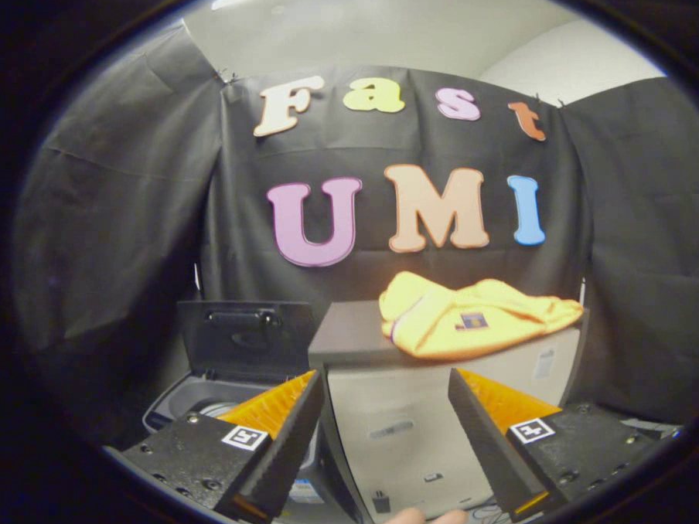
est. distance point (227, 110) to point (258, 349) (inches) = 40.5
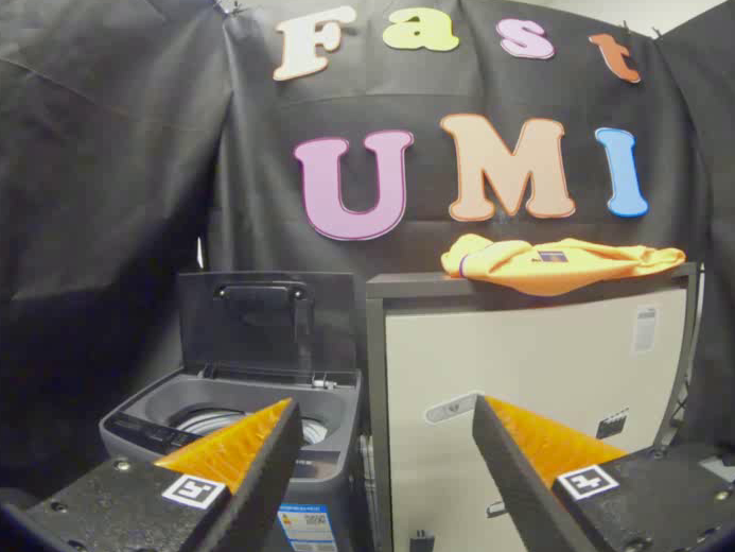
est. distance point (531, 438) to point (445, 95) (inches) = 36.1
